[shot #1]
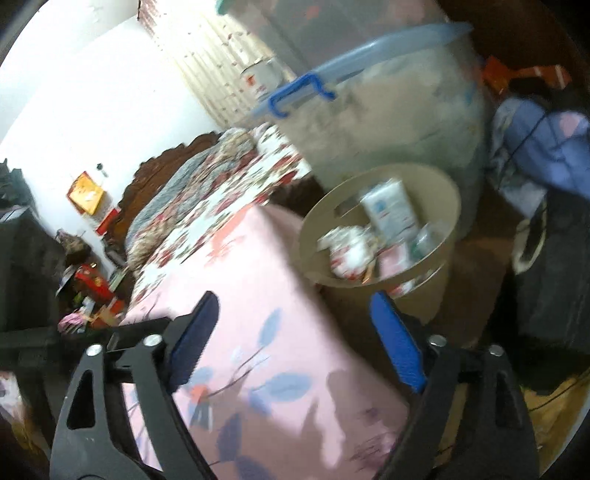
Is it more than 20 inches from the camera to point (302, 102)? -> no
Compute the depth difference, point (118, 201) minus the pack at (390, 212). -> 61.1 inches
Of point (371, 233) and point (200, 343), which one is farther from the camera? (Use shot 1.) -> point (371, 233)
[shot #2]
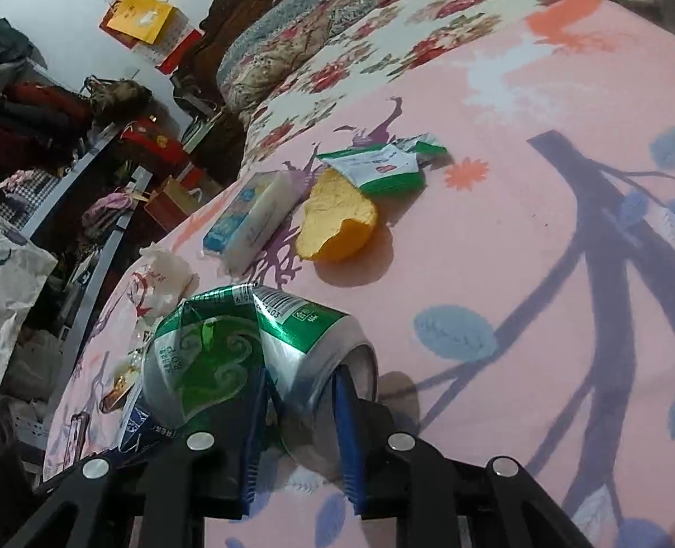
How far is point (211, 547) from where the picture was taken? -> 6.1 inches
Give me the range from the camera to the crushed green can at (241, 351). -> 5.1 inches
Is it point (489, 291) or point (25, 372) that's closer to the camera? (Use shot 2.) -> point (489, 291)
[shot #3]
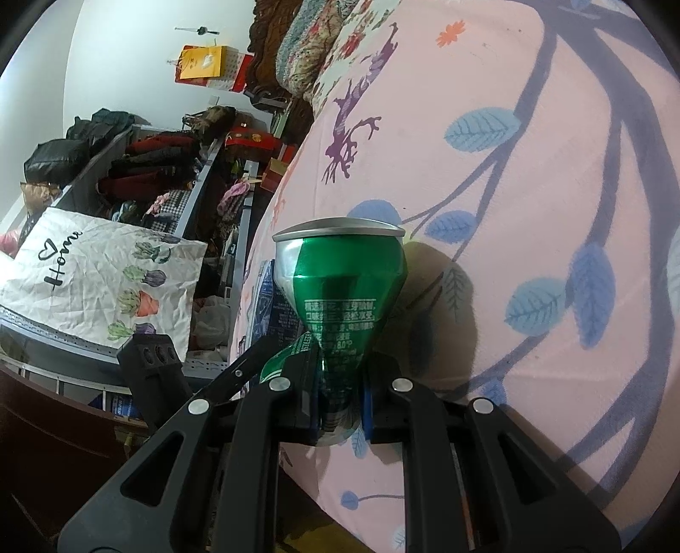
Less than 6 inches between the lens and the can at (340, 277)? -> yes
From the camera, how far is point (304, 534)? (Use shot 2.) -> 5.2 inches
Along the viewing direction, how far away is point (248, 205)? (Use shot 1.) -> 20.8 inches
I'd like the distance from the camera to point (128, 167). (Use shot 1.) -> 73.2 inches
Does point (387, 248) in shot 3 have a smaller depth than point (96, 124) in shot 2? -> yes
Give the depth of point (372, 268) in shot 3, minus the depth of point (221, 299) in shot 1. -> -8.3 inches
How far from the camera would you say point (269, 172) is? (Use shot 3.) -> 63.2 inches
